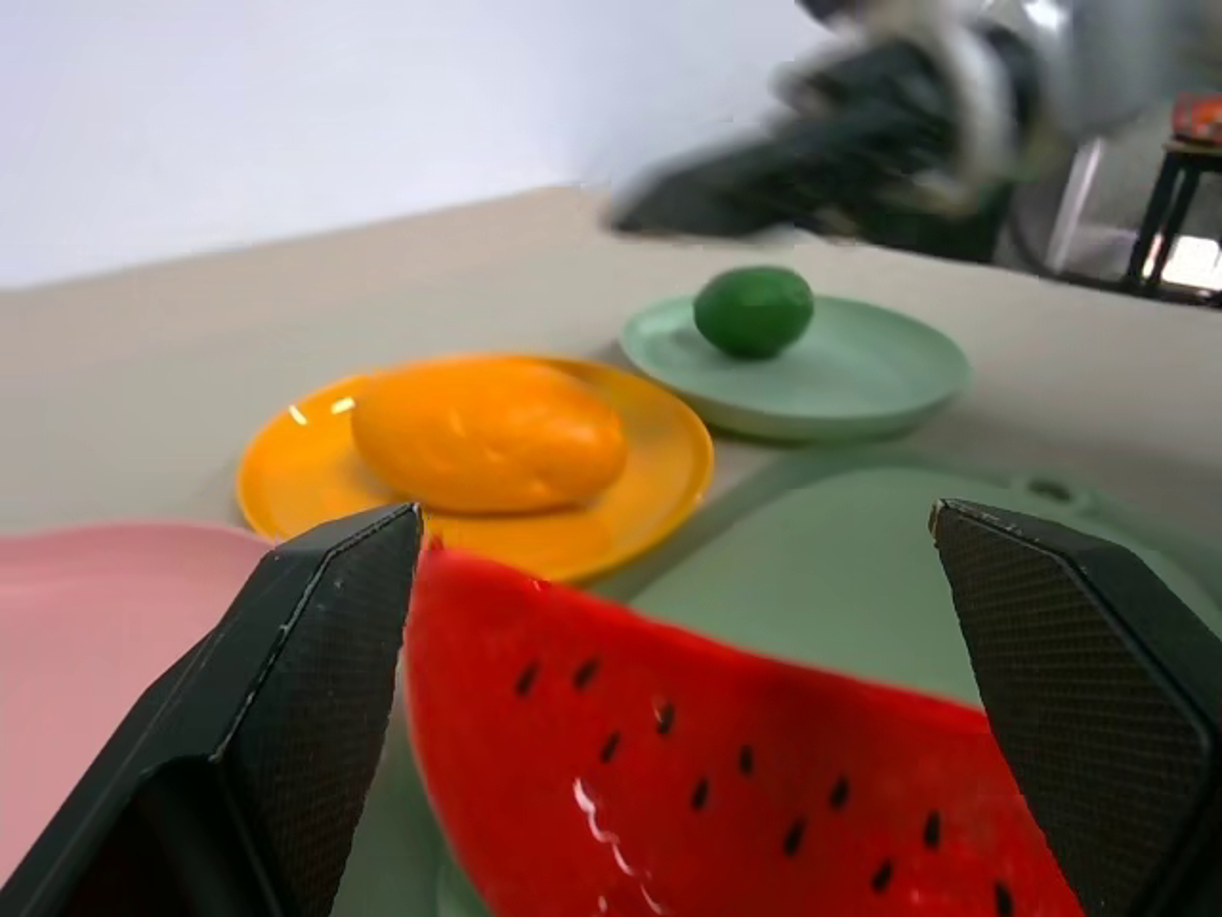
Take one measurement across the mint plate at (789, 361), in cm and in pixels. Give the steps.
Physical size: about 18.3 cm
Edge pixels: (635, 368), (965, 355)
Apparent size = sqrt((965 - 635)^2 + (368 - 355)^2) = 330 px
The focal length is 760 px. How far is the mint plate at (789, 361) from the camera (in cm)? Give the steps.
Depth = focal length * physical size / apparent size = 760 * 18.3 / 330 = 42.1 cm
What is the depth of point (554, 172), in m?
0.917
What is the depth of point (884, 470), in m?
0.343
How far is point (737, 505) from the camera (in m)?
0.315
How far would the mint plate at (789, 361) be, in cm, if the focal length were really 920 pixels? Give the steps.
Depth = focal length * physical size / apparent size = 920 * 18.3 / 330 = 51.0 cm
